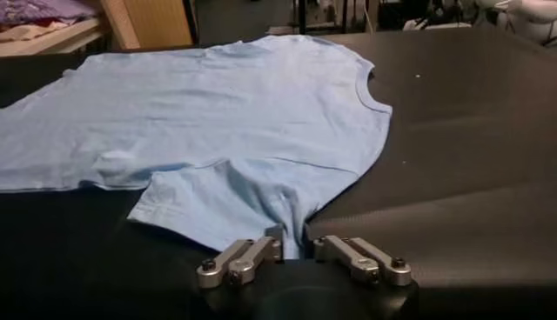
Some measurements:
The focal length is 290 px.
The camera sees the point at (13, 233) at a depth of 0.244 m.
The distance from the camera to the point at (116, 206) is 0.259 m.
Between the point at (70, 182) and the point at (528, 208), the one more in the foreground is the point at (528, 208).
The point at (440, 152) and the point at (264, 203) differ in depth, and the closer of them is the point at (264, 203).
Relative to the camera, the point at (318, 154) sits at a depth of 0.292 m.
